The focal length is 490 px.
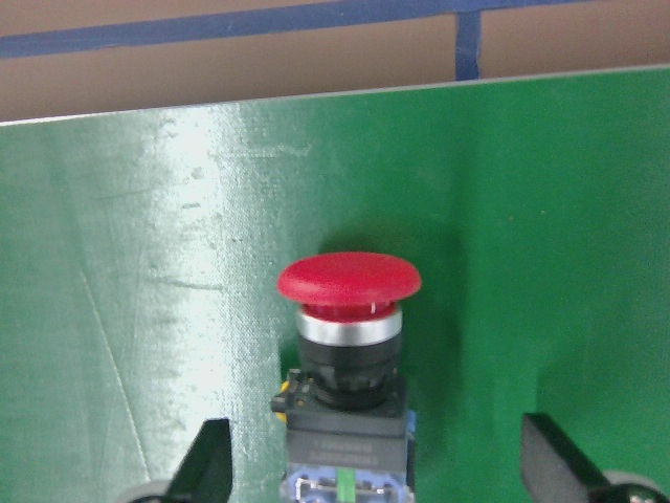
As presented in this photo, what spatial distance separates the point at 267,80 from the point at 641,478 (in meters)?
0.199

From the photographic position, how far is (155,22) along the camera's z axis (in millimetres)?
214

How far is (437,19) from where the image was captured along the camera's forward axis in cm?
19.6

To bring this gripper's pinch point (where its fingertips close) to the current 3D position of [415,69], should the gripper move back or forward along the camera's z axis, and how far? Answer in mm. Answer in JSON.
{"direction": "forward", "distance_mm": 41}

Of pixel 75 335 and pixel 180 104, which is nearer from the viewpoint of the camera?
pixel 75 335

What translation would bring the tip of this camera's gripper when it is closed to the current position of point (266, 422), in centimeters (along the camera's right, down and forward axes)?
(-3.6, 0.0, 0.4)

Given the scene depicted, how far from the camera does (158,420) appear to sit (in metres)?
0.171

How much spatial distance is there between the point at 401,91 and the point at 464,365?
0.084 m

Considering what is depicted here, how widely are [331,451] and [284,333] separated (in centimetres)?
4.0

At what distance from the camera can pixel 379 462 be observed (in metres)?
0.135

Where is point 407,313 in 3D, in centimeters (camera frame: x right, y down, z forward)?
(2.2, 1.9, 15.1)

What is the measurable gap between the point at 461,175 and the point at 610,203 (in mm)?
42

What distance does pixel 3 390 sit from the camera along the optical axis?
0.179 metres

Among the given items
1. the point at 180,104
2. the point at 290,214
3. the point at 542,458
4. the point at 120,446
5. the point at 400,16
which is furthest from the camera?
the point at 180,104

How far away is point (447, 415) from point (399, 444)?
0.028 metres

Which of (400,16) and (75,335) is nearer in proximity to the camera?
(75,335)

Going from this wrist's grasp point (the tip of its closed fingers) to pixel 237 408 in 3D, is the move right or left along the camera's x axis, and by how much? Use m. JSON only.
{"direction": "left", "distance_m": 0.046}

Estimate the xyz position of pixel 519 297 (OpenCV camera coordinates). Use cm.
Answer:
(5.4, 1.4, 14.5)

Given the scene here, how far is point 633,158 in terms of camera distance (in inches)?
5.27

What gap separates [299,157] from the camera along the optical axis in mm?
147

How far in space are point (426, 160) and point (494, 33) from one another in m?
0.087

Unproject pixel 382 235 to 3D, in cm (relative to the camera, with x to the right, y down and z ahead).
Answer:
(1.4, -0.5, 14.8)

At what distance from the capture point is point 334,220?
0.150m

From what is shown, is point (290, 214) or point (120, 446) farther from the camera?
point (120, 446)

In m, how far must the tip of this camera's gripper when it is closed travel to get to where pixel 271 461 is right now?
0.037

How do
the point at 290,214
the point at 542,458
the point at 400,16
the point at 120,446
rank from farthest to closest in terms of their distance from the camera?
the point at 400,16 > the point at 120,446 > the point at 290,214 > the point at 542,458

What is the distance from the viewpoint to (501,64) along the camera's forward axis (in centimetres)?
19.5
